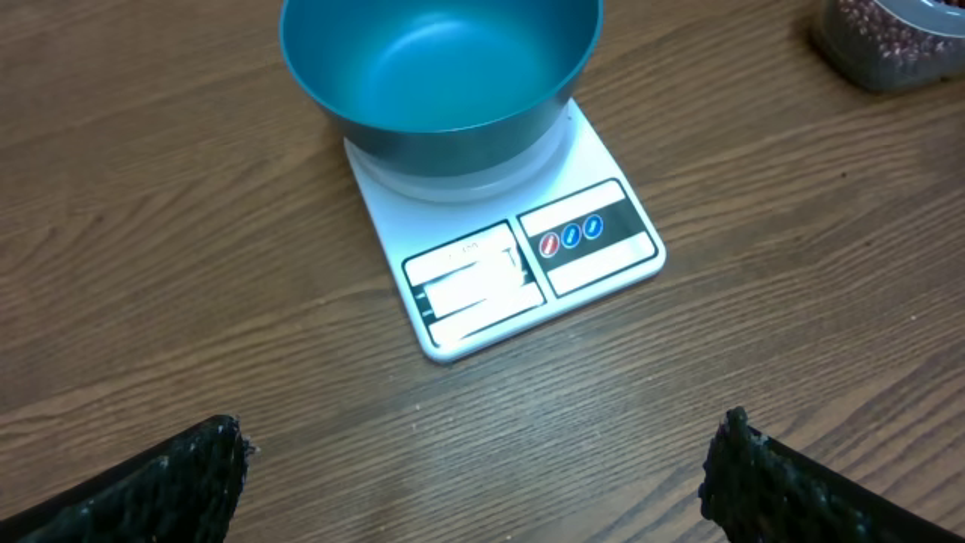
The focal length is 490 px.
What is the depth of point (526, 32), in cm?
31.4
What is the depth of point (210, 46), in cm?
39.6
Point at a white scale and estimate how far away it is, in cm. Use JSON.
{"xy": [520, 239], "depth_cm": 28.7}
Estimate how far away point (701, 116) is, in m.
0.34
